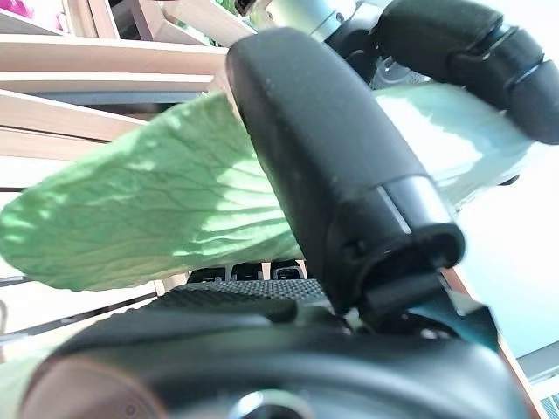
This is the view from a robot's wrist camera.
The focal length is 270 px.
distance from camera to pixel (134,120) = 43.2 cm
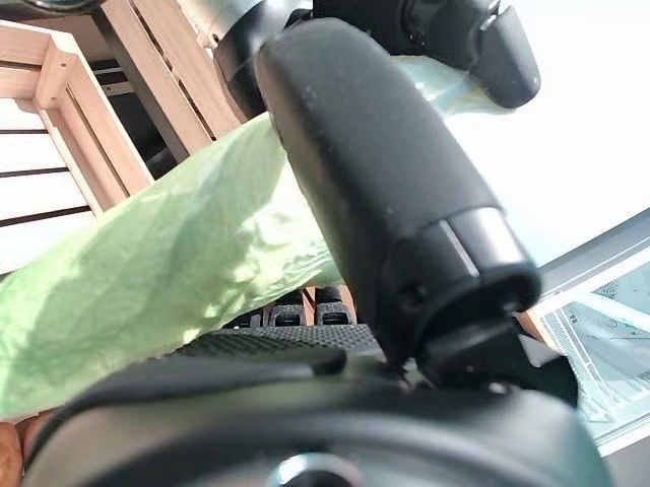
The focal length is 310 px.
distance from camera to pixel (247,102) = 16.6 cm
